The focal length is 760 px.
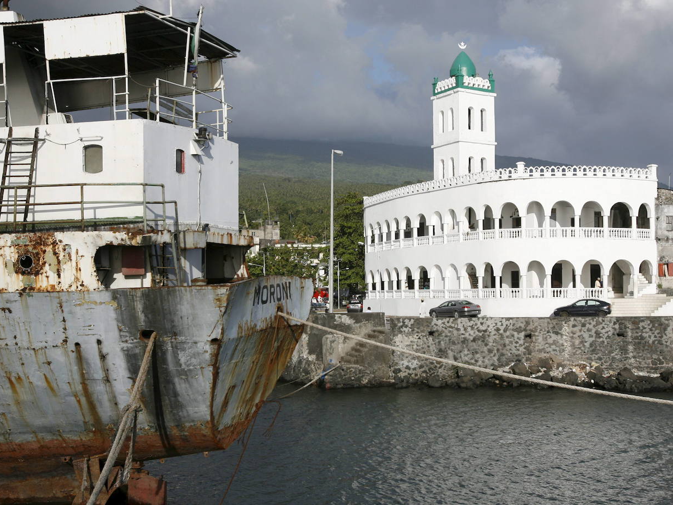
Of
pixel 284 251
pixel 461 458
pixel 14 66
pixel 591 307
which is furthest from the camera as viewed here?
pixel 284 251

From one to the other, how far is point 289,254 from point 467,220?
23.5 meters

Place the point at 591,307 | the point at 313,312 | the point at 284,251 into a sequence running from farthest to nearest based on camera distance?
1. the point at 284,251
2. the point at 313,312
3. the point at 591,307

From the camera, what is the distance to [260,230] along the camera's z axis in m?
70.8

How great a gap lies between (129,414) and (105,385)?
0.98 metres

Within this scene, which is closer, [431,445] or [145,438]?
[145,438]

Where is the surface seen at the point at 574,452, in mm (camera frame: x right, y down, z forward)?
(7112, 5998, 22598)

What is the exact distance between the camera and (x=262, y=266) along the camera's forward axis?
62020 millimetres

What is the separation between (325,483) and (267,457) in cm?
300

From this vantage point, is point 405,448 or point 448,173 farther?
point 448,173

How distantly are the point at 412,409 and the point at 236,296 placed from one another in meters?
18.9

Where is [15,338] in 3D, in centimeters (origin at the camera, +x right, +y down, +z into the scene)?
(-493, 133, 1170)

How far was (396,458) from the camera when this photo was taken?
73.3 ft

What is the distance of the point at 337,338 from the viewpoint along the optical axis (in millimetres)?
35096

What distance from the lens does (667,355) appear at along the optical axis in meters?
34.4

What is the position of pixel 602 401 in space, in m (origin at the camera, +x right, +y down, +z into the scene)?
(10.74, 6.03, 30.51)

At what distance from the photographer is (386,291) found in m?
49.6

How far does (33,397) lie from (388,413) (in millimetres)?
18308

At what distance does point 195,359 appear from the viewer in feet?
38.4

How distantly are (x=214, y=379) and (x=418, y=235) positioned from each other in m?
37.9

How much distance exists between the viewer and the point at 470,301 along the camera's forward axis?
1608 inches

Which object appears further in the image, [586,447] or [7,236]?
[586,447]

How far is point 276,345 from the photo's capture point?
14594mm
